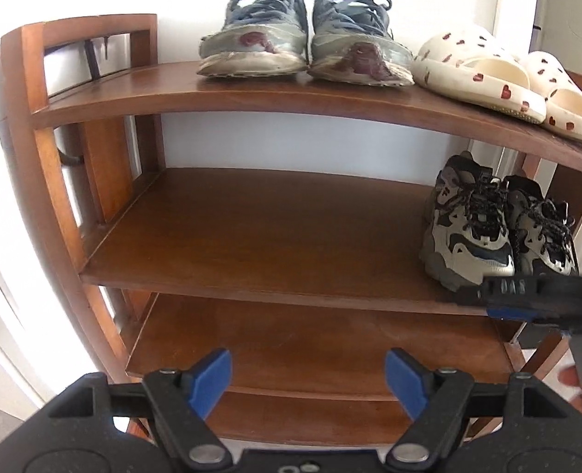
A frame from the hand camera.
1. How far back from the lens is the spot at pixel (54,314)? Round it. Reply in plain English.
Around 36 cm.
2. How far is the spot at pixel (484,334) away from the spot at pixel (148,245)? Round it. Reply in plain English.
~56 cm
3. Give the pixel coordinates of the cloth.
I can't find the cloth in this picture.
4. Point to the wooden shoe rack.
(271,240)
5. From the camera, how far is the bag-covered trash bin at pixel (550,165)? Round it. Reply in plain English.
No bag-covered trash bin in view, so I can't say.
